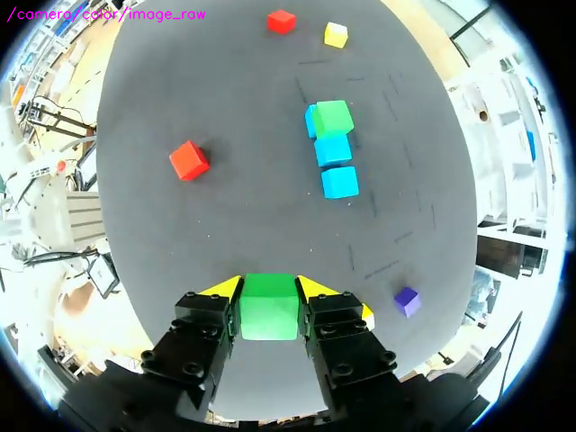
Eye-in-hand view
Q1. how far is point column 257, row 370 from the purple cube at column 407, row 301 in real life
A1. Roughly 256mm in a straight line.

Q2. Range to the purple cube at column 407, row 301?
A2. Looks like 204mm.

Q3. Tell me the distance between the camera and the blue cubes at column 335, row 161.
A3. Depth: 184mm.

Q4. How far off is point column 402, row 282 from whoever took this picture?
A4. About 221mm from the camera.

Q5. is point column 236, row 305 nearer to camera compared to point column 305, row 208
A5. yep

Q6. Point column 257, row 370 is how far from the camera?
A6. Somewhere near 226mm.

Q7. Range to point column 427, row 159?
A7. Close to 212mm.

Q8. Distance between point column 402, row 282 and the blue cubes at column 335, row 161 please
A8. About 205mm, straight-line.

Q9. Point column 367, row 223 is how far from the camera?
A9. 215mm from the camera.

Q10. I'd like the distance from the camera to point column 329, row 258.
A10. I'd say 216mm.

